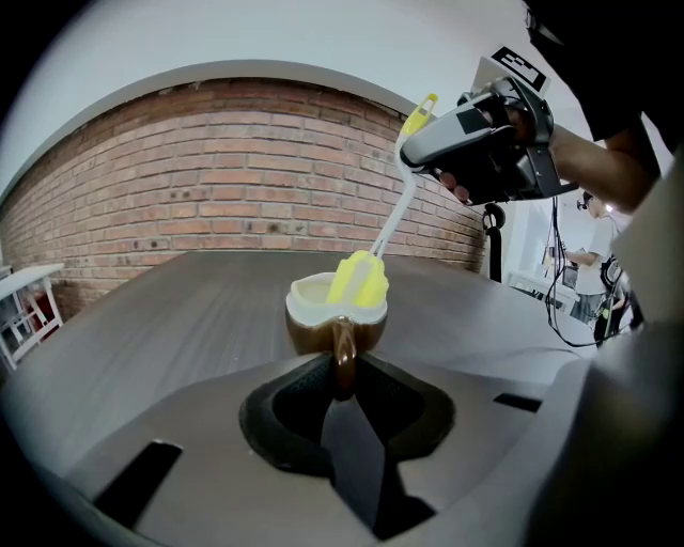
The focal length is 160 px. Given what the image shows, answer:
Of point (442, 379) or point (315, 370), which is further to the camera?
point (315, 370)

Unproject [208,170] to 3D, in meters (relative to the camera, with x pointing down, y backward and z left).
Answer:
(-0.368, -0.418, 0.480)

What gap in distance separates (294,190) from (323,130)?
26.9 centimetres

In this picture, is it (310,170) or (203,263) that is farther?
(310,170)

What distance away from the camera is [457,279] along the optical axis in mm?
487

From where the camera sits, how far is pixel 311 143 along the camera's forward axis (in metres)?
0.506

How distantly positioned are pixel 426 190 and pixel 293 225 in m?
0.684

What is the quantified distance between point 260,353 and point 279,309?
3.45 inches

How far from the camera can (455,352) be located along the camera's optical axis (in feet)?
0.538

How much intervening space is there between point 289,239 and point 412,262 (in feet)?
1.707

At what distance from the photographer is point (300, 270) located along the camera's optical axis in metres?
0.402

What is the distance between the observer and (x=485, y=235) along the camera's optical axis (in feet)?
3.314

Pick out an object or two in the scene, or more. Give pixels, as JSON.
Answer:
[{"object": "brown cup", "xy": [368, 333]}]

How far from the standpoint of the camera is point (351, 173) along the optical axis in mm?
590

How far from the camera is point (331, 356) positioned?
0.322ft

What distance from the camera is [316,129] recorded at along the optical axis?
0.492m

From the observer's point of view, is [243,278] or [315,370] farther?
[243,278]

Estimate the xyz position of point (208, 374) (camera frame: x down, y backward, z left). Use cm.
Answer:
(8.9, -10.3, 11.7)
